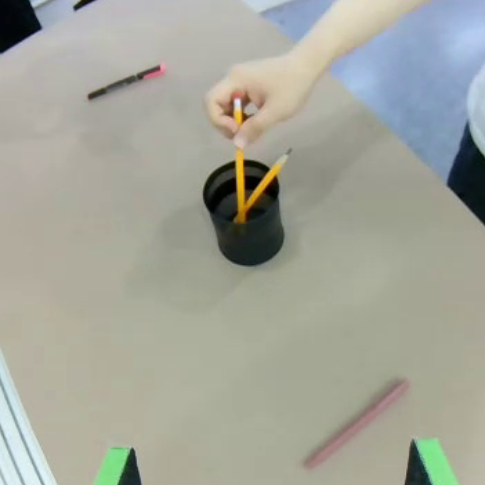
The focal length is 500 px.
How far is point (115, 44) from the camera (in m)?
0.783
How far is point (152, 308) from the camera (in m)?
0.586
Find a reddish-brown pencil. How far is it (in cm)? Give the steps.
Position in the image: (355, 422)
Opposite edges: (304, 467), (406, 380)
Apparent span = √((406 - 304)² + (467 - 380)²) = 134 px
Physical span ≈ 14.2 cm
Distance = focal length × physical span / apparent span = 500 × 14.2 / 134 = 53.0 cm
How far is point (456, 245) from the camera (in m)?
0.581
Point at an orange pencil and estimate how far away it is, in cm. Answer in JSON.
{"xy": [238, 163], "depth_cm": 50.4}
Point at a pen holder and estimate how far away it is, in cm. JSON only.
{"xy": [246, 225], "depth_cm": 51.8}
